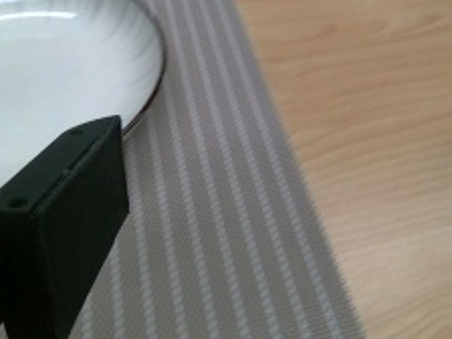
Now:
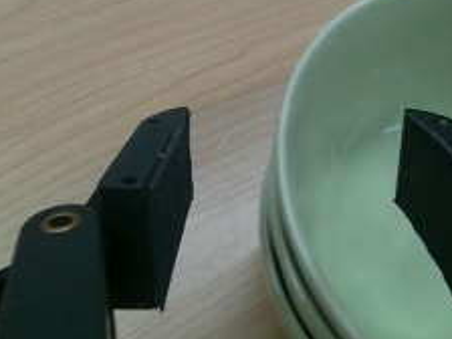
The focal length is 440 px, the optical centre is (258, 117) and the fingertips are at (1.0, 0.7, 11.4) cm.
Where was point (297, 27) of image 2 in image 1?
out of view
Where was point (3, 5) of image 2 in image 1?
[313, 27]
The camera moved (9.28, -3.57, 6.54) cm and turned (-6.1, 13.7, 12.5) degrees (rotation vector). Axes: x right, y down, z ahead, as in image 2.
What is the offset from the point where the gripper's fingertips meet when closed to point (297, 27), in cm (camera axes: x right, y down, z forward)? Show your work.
Match in image 1: out of view, so can't triangulate
Estimated depth ≈ 27.8 cm
Right of the camera = (x - centre x) · depth / focal length = (297 - 258) · 27.8 / 440 = 2.5 cm
Down from the camera = (y - centre y) · depth / focal length = (27 - 117) · 27.8 / 440 = -5.7 cm
Offset = (right, down, depth) - fingertips = (2.5, -5.7, 27.8) - (1.0, 0.7, 11.4) = (1.5, -6.4, 16.4) cm
Would closing now pinch that exact spot? no
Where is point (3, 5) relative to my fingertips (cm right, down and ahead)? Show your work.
Match in image 1: (313, 27)
Lens distortion: small
With the camera's turn undone = (313, 27) rotated by (6.1, -13.7, -12.5) degrees = (181, -22)
Parallax in x = 181 - 3 = 178 px
Pixels from centre = 181 - 258 = -77 px
Depth = (focal length · move right - pixels from centre · move ahead) / parallax = (440 · 9.28 - (-77) · 6.54) / 178 = (4083.2 - (-503.58)) / 178 = 4586.78 / 178 = 25.8 cm
Right of the camera ≈ -15.2 cm
Down from the camera ≈ -6.6 cm
Offset = (right, down, depth) - fingertips = (-15.2, -6.6, 25.8) - (1.0, 0.7, 11.4) = (-16.2, -7.3, 14.4) cm
Would closing now pinch that exact spot? no
